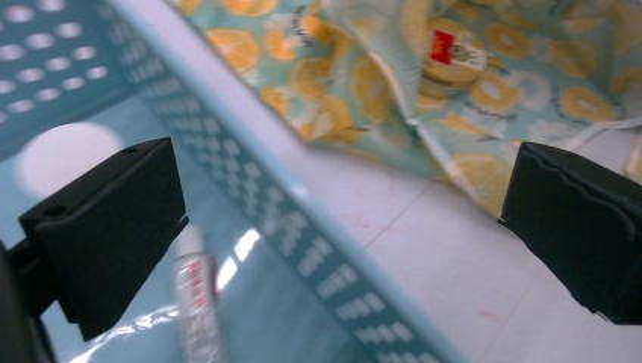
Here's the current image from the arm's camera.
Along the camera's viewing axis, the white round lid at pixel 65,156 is 5.8in out.
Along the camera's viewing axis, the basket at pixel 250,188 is 6.4in out.
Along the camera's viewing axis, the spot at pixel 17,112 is 7.5in out.
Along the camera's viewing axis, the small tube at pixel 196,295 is 6.4in out.
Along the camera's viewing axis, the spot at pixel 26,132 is 8.0in out.
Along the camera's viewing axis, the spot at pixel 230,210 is 8.0in out.
